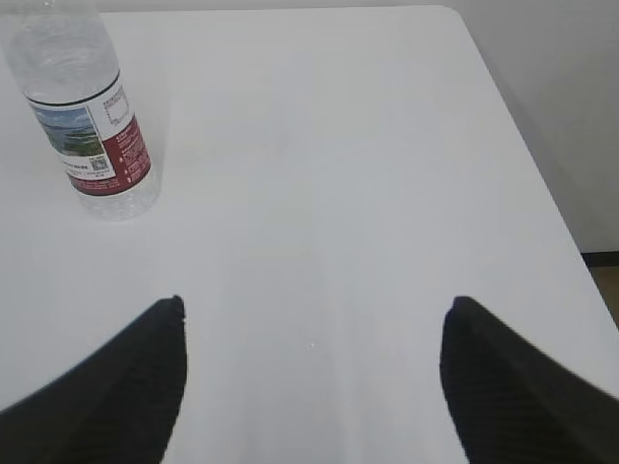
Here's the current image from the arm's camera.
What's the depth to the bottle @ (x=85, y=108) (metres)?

0.334 m.

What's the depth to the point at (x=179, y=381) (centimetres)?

About 11.0 cm from the camera.

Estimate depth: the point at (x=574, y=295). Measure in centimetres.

38.8 cm from the camera.

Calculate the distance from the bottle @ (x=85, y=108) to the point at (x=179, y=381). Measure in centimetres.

28.0 cm or so.

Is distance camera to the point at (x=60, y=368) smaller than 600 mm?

Yes

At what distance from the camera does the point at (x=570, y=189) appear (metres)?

Estimated at 0.980 m.

